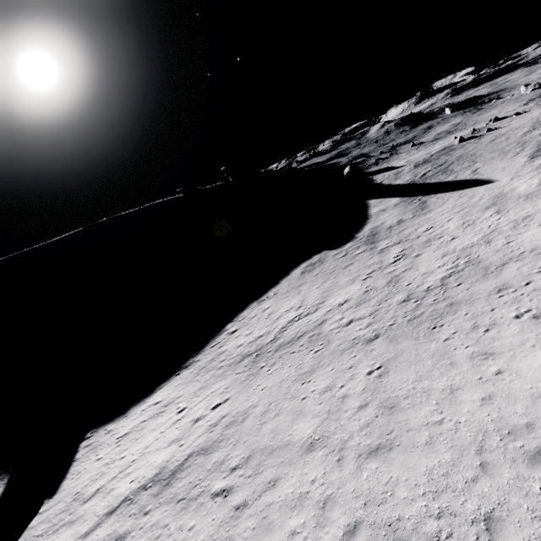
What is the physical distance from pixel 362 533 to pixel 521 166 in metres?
37.0

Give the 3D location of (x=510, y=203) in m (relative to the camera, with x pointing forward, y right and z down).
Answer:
(23.06, 20.50, -5.73)

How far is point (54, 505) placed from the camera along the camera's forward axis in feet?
50.9

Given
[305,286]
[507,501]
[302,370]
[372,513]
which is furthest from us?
[305,286]

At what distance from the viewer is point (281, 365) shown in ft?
55.1

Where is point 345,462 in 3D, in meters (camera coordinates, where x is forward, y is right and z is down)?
(9.18, 2.54, 6.53)

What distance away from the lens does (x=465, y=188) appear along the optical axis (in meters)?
31.9

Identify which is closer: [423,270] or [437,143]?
[423,270]

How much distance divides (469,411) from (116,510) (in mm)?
15896

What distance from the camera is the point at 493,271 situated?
15.3m

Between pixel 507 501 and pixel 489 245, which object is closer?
pixel 507 501

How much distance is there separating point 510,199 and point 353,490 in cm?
2735

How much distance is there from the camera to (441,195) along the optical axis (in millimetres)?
33656

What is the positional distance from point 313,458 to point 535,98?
99539mm

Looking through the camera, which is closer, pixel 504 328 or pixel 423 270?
pixel 504 328

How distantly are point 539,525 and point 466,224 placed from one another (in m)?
22.9

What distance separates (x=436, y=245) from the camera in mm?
22344

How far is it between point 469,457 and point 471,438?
24.8 inches

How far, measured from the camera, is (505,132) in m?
42.6

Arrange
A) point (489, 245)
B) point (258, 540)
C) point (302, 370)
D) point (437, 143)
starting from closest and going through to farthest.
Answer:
1. point (258, 540)
2. point (302, 370)
3. point (489, 245)
4. point (437, 143)

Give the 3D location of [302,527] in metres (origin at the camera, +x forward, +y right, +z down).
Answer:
(8.03, 0.94, 7.64)

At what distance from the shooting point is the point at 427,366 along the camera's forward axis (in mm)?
11250

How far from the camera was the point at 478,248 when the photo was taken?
18531mm
